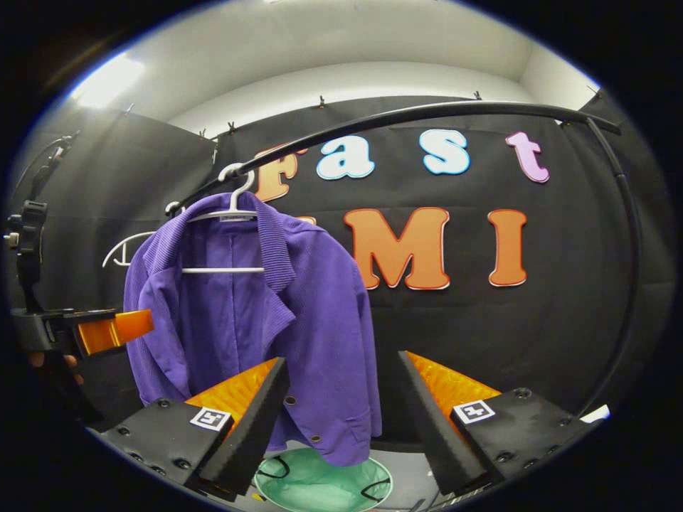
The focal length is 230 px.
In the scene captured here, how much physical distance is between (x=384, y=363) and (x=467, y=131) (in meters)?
1.141

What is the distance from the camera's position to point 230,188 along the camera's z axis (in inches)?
31.54

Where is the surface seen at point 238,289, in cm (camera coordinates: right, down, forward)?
(-17.9, 6.6, 36.5)

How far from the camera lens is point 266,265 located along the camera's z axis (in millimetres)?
313

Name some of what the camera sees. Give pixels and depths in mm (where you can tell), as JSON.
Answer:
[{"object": "jacket", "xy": [249, 327], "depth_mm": 357}, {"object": "rail", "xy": [633, 220]}]

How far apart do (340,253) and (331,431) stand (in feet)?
1.397

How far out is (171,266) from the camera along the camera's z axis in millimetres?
292

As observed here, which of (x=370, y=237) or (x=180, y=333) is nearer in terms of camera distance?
(x=180, y=333)

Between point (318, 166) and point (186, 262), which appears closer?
point (186, 262)

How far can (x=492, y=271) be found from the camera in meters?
0.678

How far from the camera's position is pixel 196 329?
13.31 inches

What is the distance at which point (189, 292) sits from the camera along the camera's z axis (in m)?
0.339

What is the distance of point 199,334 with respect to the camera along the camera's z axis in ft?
1.118

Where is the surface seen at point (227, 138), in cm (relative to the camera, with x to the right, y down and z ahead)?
(-68.4, -81.7, 108.1)

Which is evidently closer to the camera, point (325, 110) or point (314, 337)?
point (314, 337)

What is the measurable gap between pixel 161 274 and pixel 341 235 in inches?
25.91

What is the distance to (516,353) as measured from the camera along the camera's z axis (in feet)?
1.977

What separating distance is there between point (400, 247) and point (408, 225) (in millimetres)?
99
